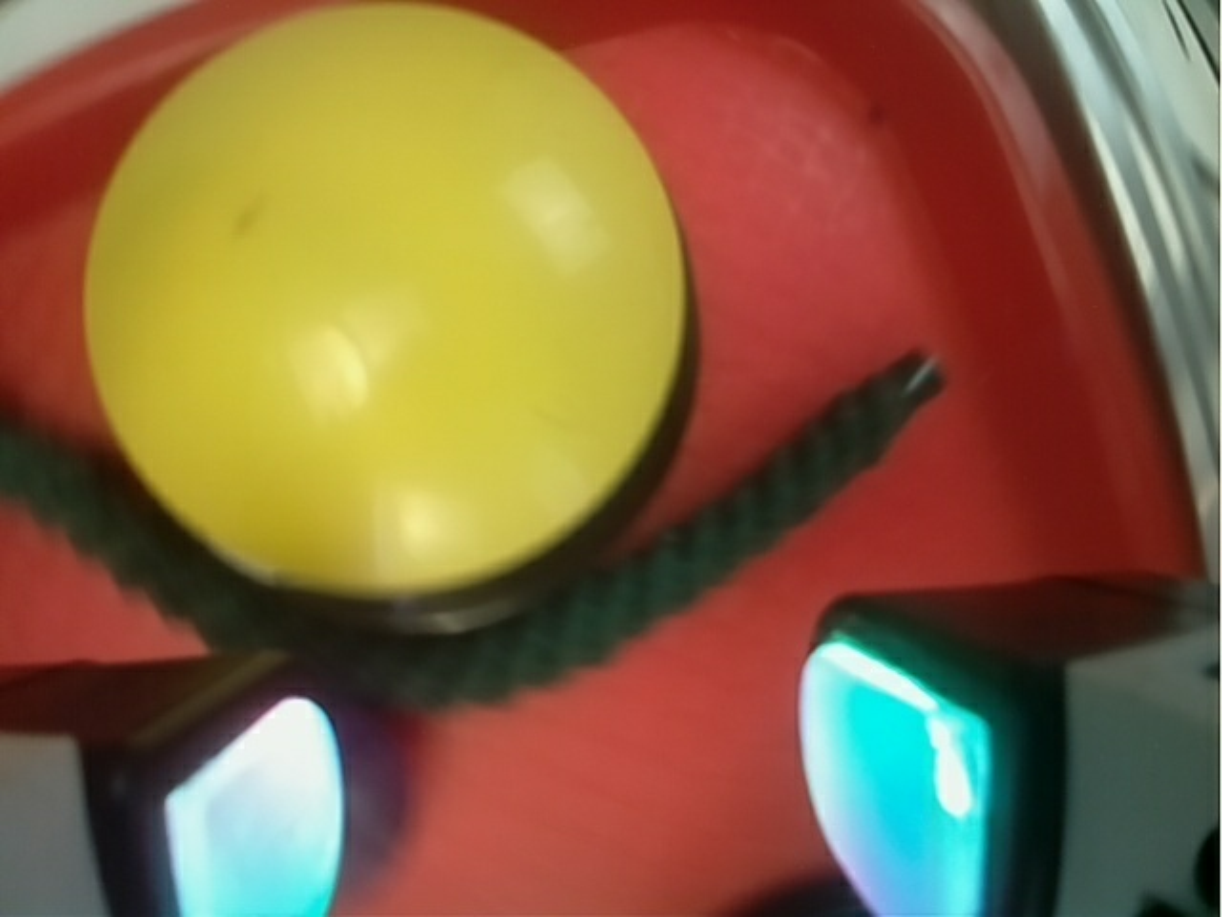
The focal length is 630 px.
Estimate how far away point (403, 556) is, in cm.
6.8
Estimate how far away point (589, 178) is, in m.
0.07
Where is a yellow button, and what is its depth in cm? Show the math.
Location: (384, 285)
Edge pixels: (86, 300), (684, 300)
Size in the image = 684 - 86 = 598 px
Real size: about 6.7 cm
Distance = focal length * real size / size in the image = 630 * 6.7 / 598 = 7.1 cm
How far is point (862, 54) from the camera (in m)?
0.11
